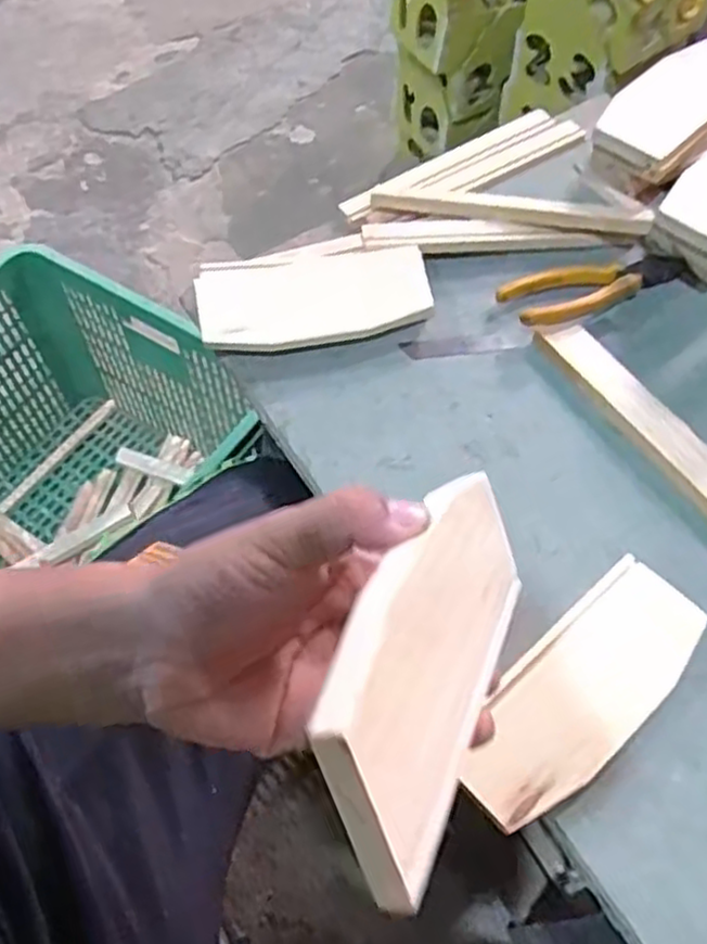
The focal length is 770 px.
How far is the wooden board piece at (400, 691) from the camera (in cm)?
27.5
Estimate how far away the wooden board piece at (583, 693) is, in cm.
45.5
